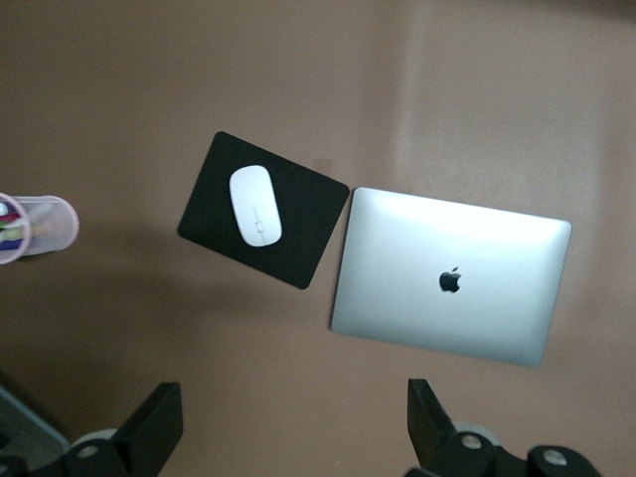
Q: Do we move right or left to line up with the laptop at 440,275?
A: right
Q: Advance the TCP 10 inches along its approach direction: would it remain short of the laptop at 440,275?
A: Yes.
